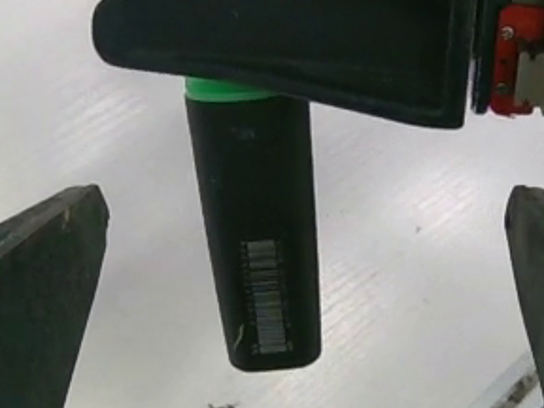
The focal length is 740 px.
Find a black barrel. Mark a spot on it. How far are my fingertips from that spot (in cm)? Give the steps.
Where the fingertips would meet: pixel (304, 200), depth ≈ 14.9 cm
Black barrel: pixel (255, 233), depth ≈ 16.9 cm
Forward = object depth - fingertip depth = 16.9 - 14.9 = 2.0 cm
Right of the fingertips ≈ -1.2 cm
Down from the fingertips ≈ 1.0 cm
Distance = √(forward² + right² + down²) = √(2.0² + (-1.2)² + 1.0²) = 2.5 cm
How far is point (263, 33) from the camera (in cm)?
14.6
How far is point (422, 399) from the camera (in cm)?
32.2
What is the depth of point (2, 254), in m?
0.11
